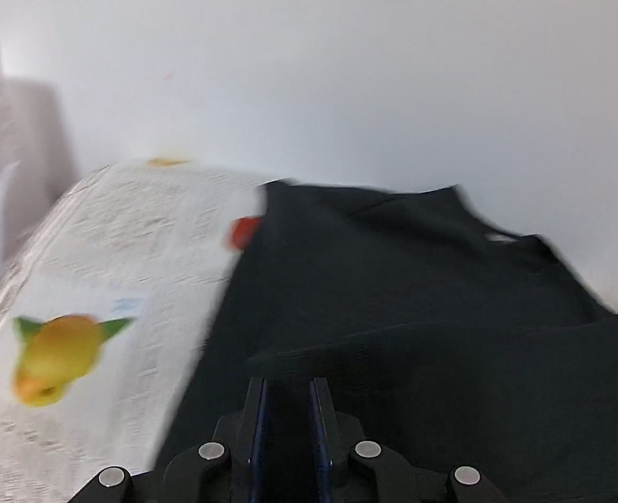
1. Of the two, point (515, 235) and point (403, 72), which one is farther back?
point (515, 235)
2. What distance is point (300, 312) from the camera at in centimeters? Round it. Just the number.
20
3. Tell me how far into the scene point (301, 309) sits, measured from the camera. Use centimeters. Round it. Just the number.
20
4. Which is closest to the camera between point (226, 312) and point (91, 410)?
point (91, 410)
5. what is distance of point (17, 414) to the camera
Use centimeters. Round it. Just the number.
11
6. In the actual world, point (17, 414) is how far from point (301, 309) in centimeters? Round it. Just the number.
19
